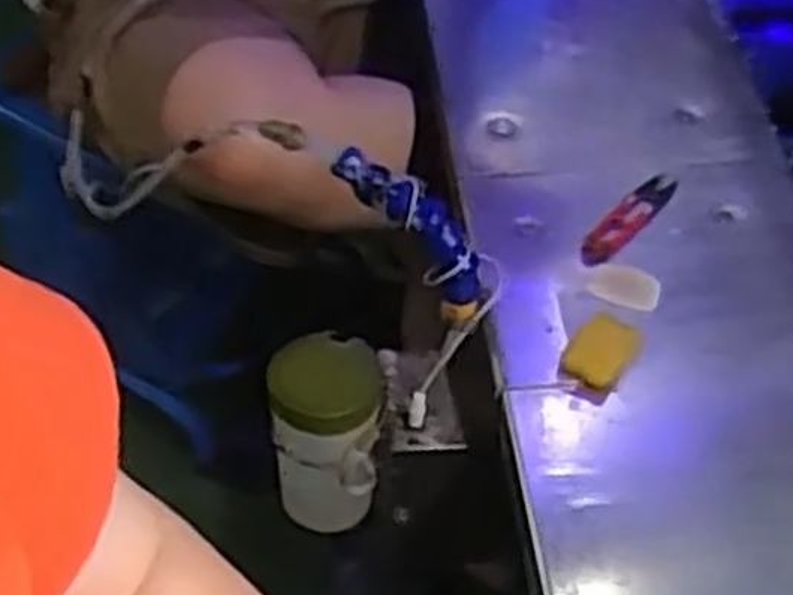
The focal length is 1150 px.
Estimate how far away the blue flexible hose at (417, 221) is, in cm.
70.3
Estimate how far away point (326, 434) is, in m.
0.763
